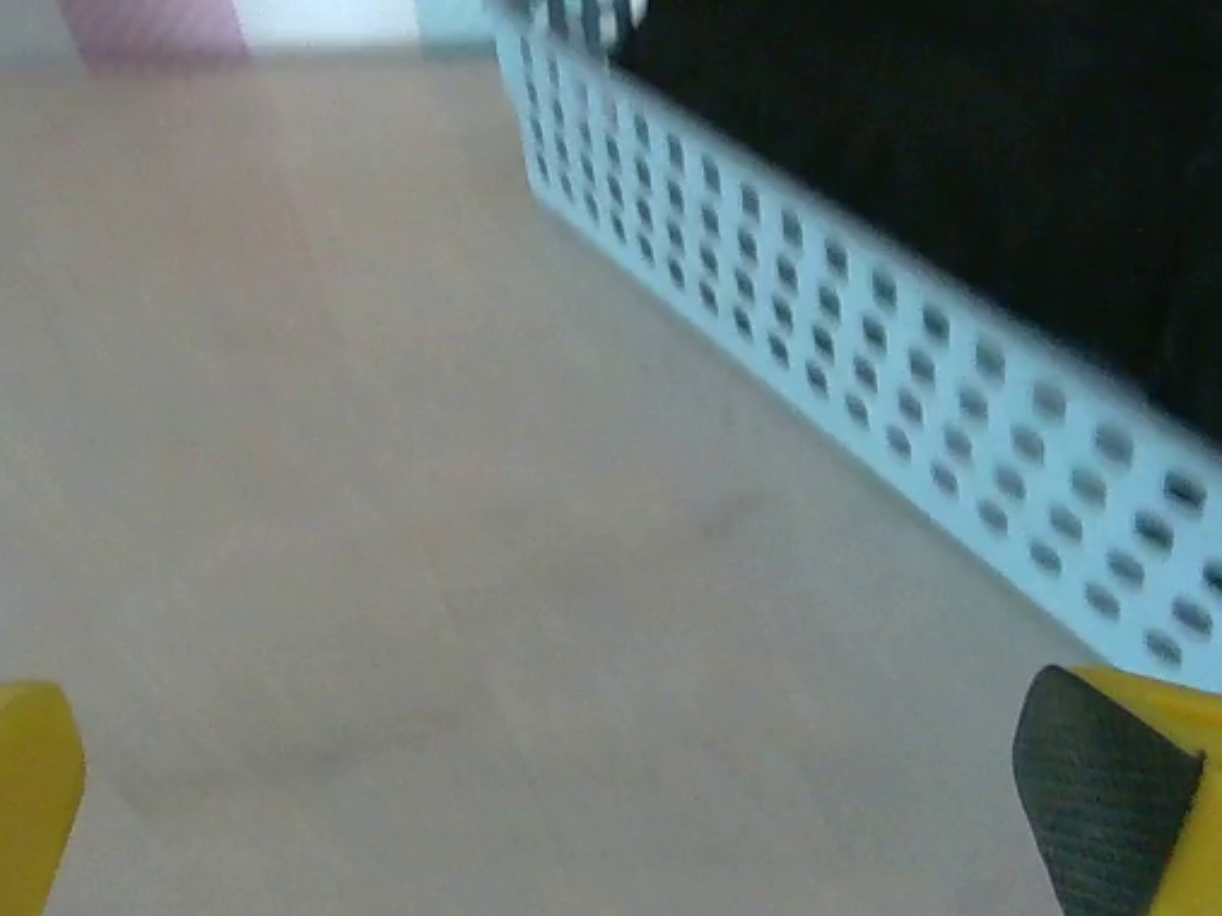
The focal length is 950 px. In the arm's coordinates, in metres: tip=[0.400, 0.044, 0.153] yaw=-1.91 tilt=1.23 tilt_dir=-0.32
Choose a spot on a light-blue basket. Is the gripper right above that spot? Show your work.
Light-blue basket: at (859, 348)
Spot straight below the gripper: below the image
Error right in the image ≈ 0.078 m
Error up in the image ≈ 0.136 m
Image right, in the arm's axes = (cos(yaw), sin(yaw)) = (cos(-1.91), sin(-1.91)) = (-0.333, -0.943)
Image up, in the arm's axes = (-sin(yaw), cos(yaw)) = (0.943, -0.333)
Move = error right × image right + error up × image up = 0.078 × (-0.333, -0.943) + 0.136 × (0.943, -0.333) = (0.102, -0.119) m
New position = tip + move = (0.400, 0.044) + (0.102, -0.119) = (0.502, -0.075) m
Length of the move = √(0.102² + (-0.119)²) = 0.157 m
Lined up (within 0.02 m)? 0.157 ≥ 0.02, so no
